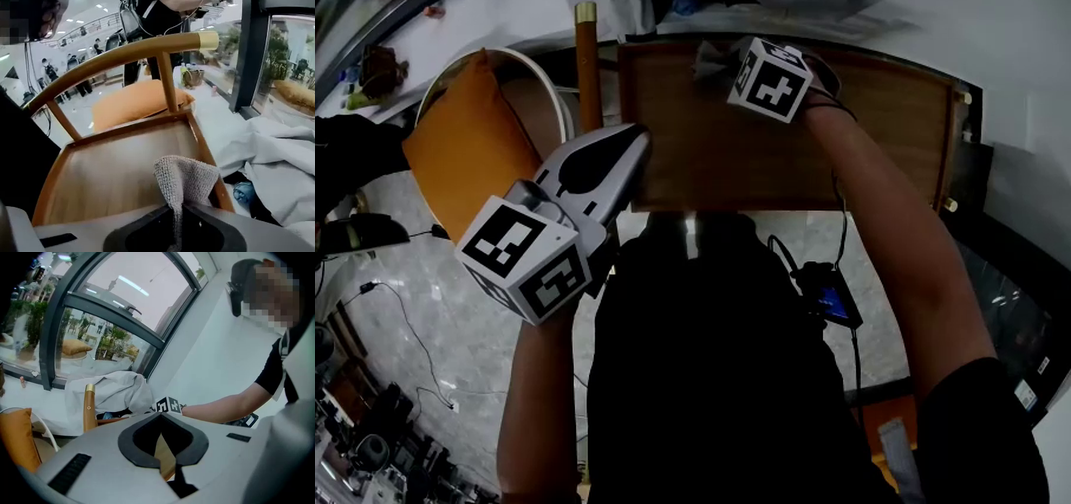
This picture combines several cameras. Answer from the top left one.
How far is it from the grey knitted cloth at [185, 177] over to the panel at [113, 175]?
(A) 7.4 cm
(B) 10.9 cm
B
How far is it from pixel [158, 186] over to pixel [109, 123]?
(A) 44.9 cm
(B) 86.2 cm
A
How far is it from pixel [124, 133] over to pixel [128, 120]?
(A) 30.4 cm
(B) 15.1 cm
A
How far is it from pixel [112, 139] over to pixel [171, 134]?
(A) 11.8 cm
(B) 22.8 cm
A
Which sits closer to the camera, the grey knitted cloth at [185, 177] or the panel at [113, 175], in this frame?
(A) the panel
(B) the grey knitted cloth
B
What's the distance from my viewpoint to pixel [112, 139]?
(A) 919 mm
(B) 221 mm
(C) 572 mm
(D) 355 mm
B
